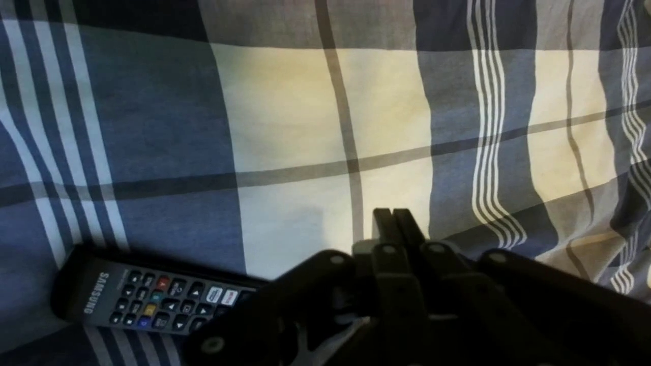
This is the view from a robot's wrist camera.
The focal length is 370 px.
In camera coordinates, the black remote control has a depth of 19.2 centimeters.
